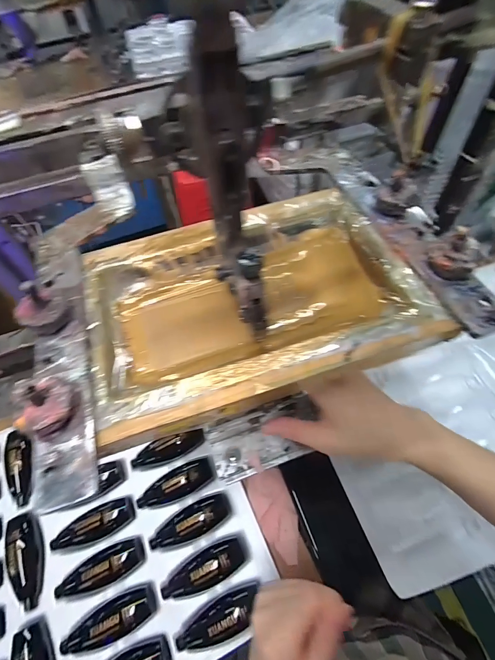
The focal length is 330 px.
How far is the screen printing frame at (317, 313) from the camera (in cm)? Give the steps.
Edges: (97, 440), (459, 325)
True size ~ 28.6 cm
Size in pixels = sqrt((459 - 97)**2 + (440 - 325)**2) = 380 px
Distance = focal length * true size / size in pixels = 330 * 28.6 / 380 = 24.8 cm
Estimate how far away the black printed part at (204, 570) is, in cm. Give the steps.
Edges: (162, 597), (245, 545)
True size ~ 11.3 cm
Size in pixels = sqrt((245 - 162)**2 + (597 - 545)**2) = 98 px
Distance = focal length * true size / size in pixels = 330 * 11.3 / 98 = 38.1 cm
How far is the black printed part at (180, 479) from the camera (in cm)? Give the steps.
Edges: (137, 503), (212, 466)
True size ~ 10.9 cm
Size in pixels = sqrt((212 - 137)**2 + (503 - 466)**2) = 84 px
Distance = focal length * true size / size in pixels = 330 * 10.9 / 84 = 42.8 cm
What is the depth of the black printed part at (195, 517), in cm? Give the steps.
Edges: (149, 544), (229, 502)
True size ~ 11.1 cm
Size in pixels = sqrt((229 - 149)**2 + (544 - 502)**2) = 90 px
Distance = focal length * true size / size in pixels = 330 * 11.1 / 90 = 40.7 cm
